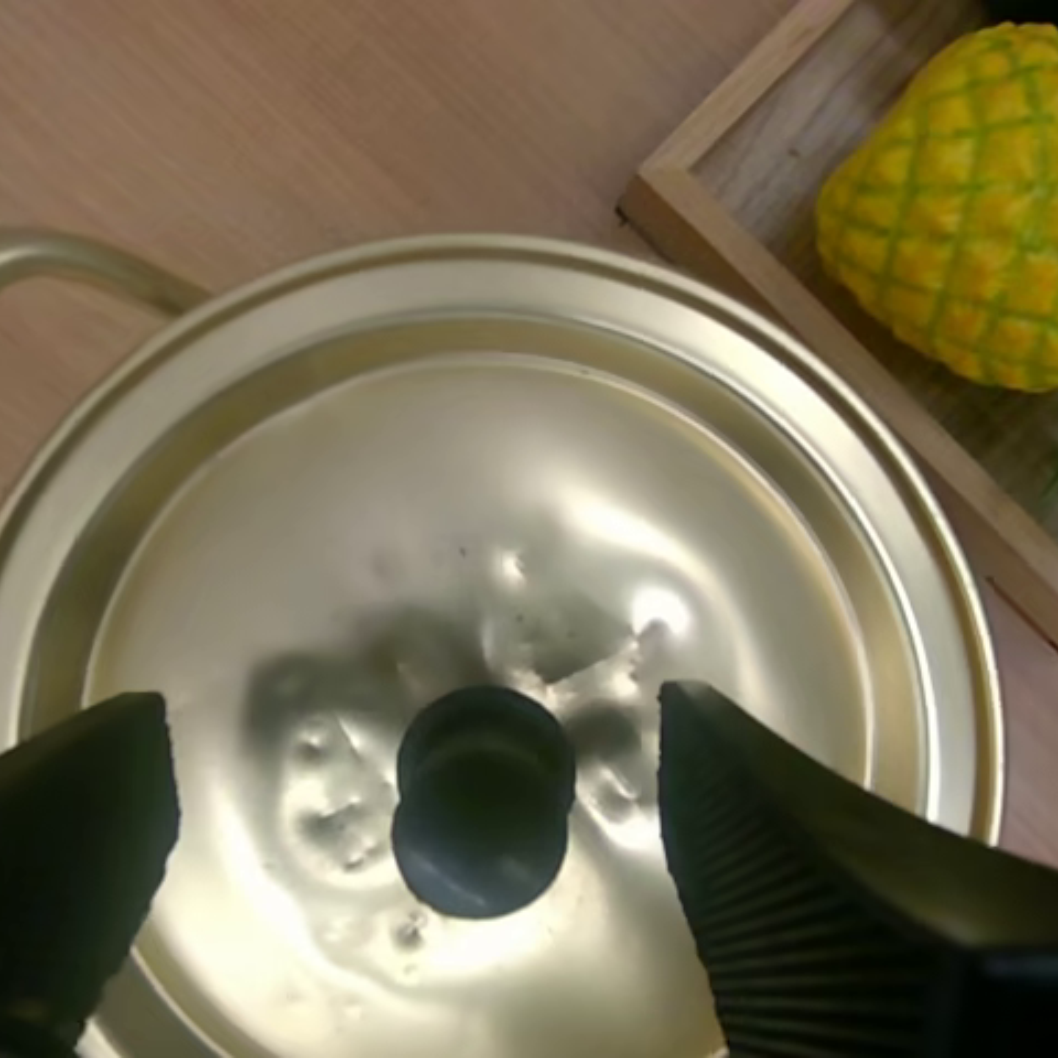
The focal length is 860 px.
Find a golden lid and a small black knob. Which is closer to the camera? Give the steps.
Golden lid: pixel (459, 508), depth ≈ 13.9 cm
Small black knob: pixel (483, 801), depth ≈ 11.0 cm
Compare the depths: 11.0 < 13.9
Answer: small black knob
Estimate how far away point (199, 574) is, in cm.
14.0
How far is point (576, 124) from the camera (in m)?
0.205
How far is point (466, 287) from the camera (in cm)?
13.4
